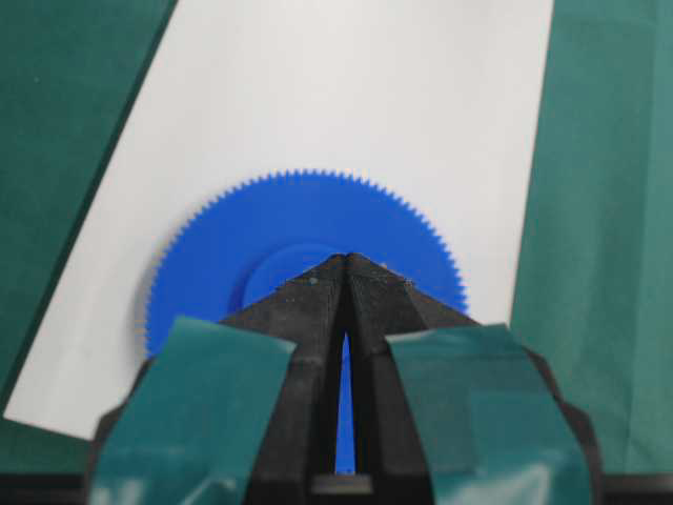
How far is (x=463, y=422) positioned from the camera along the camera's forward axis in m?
0.070

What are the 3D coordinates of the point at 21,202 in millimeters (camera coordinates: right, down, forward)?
(-155, -23, 341)

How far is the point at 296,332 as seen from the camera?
0.316 feet

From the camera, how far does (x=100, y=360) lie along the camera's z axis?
30.6 centimetres

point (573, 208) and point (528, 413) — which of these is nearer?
point (528, 413)

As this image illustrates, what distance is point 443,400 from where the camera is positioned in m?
0.074

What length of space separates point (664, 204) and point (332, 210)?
0.629ft

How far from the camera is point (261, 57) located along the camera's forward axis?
384mm

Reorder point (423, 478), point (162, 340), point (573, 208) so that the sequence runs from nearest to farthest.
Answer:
point (423, 478) < point (162, 340) < point (573, 208)

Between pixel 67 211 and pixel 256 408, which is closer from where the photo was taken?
pixel 256 408

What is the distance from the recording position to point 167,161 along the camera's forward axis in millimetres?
351

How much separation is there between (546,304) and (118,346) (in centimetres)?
21.4

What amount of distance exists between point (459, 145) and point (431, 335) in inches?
11.43

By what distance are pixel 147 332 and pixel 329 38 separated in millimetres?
204

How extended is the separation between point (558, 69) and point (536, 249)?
0.120 metres

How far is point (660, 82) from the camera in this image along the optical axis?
1.322 ft

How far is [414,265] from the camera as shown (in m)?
0.316

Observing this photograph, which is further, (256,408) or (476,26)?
(476,26)

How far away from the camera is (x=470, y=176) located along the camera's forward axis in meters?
0.359

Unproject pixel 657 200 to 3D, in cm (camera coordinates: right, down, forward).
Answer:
(18.6, -2.7, 37.2)

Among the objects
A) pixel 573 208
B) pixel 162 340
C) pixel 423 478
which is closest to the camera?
pixel 423 478

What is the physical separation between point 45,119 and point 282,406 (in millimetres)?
336

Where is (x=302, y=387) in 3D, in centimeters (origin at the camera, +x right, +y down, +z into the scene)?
(-0.3, 1.6, 7.8)
